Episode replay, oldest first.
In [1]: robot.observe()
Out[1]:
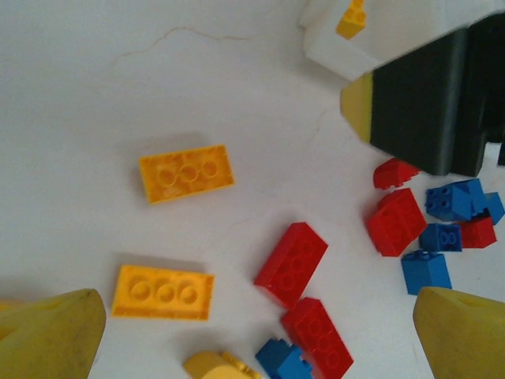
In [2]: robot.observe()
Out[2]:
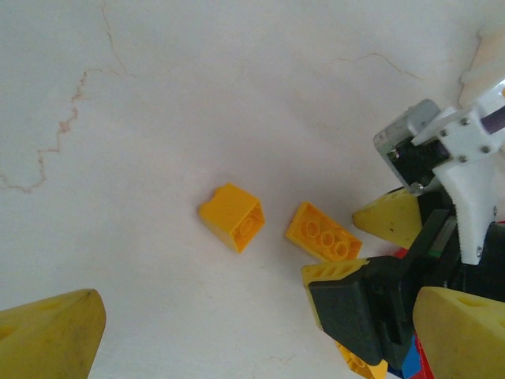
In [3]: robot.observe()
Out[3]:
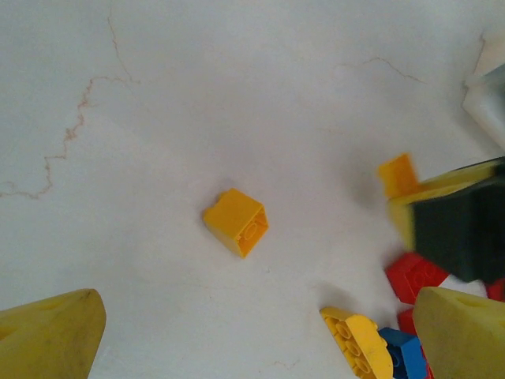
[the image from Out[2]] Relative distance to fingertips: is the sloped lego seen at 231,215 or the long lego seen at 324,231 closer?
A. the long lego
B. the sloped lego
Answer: B.
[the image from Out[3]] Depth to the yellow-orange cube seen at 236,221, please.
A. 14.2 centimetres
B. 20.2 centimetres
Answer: B.
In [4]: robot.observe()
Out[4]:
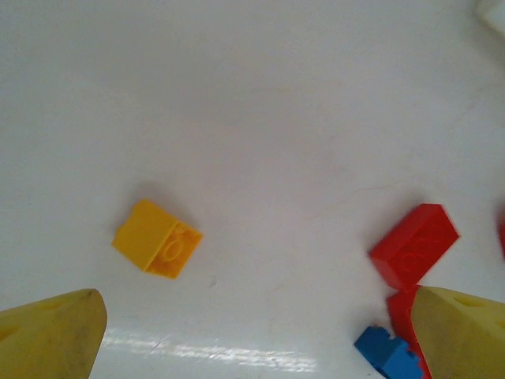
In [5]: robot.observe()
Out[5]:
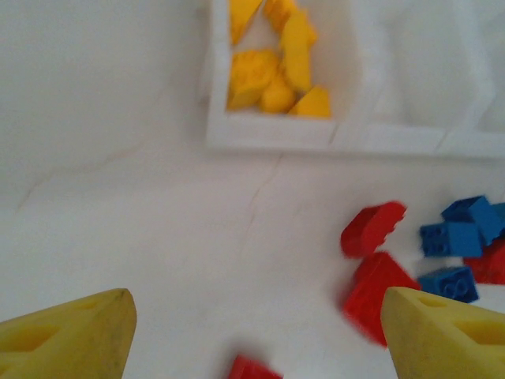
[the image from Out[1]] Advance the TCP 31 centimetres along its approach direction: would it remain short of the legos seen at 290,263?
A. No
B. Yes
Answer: A.
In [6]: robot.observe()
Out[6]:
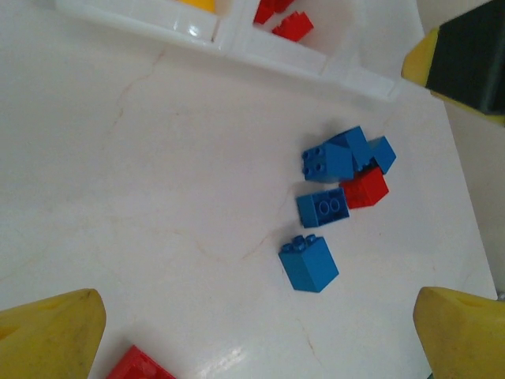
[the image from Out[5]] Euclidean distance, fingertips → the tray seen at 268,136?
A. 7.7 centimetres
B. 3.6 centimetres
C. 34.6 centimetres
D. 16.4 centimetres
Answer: D.
